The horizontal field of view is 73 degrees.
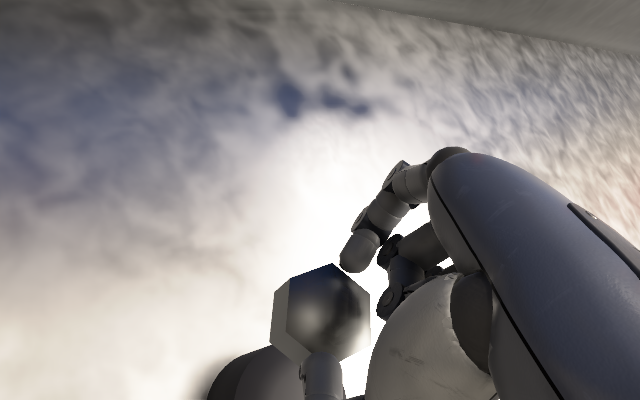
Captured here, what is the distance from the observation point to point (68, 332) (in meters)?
0.37

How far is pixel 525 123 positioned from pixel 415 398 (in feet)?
3.39

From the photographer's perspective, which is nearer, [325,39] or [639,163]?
[325,39]

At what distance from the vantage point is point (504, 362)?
0.265 feet

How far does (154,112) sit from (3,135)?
14.6cm

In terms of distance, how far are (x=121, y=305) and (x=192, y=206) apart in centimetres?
12.5

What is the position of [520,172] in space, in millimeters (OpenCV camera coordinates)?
(54, -7, 118)

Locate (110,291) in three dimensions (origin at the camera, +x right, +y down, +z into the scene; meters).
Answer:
(-0.191, 0.083, 0.396)

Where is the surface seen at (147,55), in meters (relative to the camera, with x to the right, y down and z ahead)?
(-0.208, -0.174, 0.524)

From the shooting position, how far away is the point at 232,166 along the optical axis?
523 millimetres

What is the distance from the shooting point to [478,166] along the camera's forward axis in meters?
0.12

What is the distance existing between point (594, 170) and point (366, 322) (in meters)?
1.15

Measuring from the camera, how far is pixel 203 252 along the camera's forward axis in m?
0.46

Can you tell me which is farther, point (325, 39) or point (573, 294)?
point (325, 39)

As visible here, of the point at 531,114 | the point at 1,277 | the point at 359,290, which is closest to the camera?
the point at 359,290

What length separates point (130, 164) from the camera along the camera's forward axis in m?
0.46

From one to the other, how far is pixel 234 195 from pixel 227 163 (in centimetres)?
4.2

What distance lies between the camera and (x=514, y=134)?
37.41 inches

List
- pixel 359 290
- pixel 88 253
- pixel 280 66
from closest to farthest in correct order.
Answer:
pixel 359 290, pixel 88 253, pixel 280 66

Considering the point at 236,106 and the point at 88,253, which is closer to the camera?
the point at 88,253

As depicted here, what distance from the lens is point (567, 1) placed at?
3.719ft

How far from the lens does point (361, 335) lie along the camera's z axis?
0.18m

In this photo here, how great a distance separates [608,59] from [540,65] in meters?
0.61
